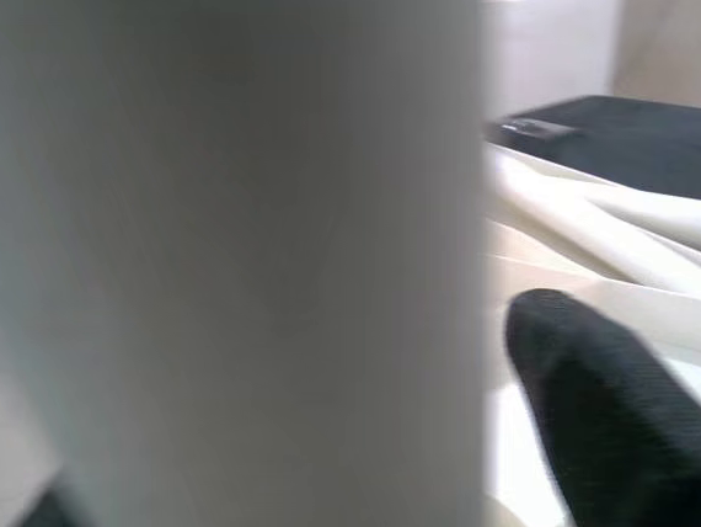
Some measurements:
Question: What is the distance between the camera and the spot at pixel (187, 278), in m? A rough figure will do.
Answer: Close to 0.05 m.

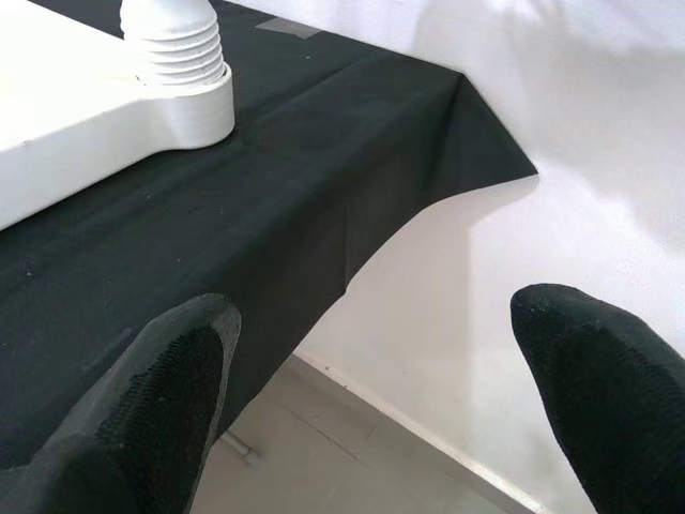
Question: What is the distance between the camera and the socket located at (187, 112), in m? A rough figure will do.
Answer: Close to 0.27 m.

